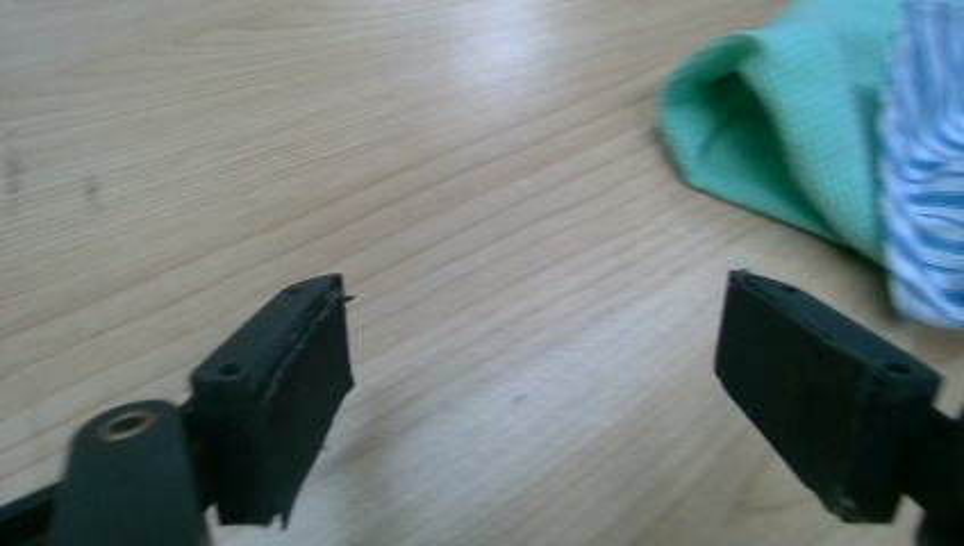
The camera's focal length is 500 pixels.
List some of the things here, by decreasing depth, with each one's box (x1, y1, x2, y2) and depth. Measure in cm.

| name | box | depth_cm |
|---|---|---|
| blue white striped cloth | [880, 0, 964, 328] | 16.3 |
| green cloth | [659, 0, 900, 262] | 14.4 |

